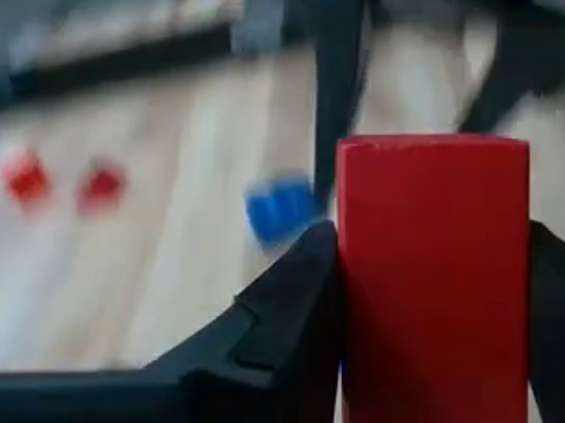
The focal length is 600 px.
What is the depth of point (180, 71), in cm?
59.7
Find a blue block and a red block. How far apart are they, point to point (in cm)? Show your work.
Blue block: at (279, 207), depth ≈ 38.4 cm
Red block: at (431, 189), depth ≈ 9.0 cm
Difference in the image plane ≈ 7.3 cm
Depth difference = 38.4 - 9.0 = 29.4 cm
Straight-line distance = √(difference in the image plane² + depth difference²) = √(7.3² + 29.4²) = 30.3 cm
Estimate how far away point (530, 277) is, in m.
0.090
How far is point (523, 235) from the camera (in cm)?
9.0
